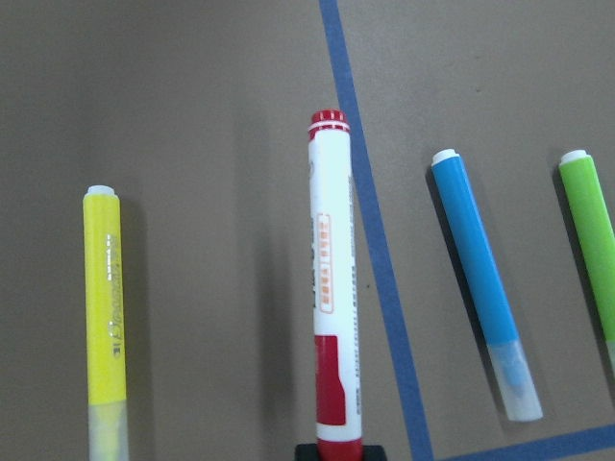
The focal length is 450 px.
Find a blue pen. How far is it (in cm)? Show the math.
Location: (504, 348)
Edges: (444, 151), (527, 421)
Size in the image = sqrt((527 - 444)^2 + (421 - 151)^2) = 282 px
True size: about 13.3 cm
Depth = focal length * true size / size in the image = 450 * 13.3 / 282 = 21.2 cm
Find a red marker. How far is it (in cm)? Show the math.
Location: (336, 322)
Edges: (314, 286), (354, 284)
Size in the image = sqrt((354 - 314)^2 + (286 - 284)^2) = 40 px
True size: about 1.3 cm
Depth = focal length * true size / size in the image = 450 * 1.3 / 40 = 14.6 cm
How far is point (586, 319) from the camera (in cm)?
22.2
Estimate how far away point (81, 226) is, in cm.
21.4
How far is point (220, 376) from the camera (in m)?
0.203
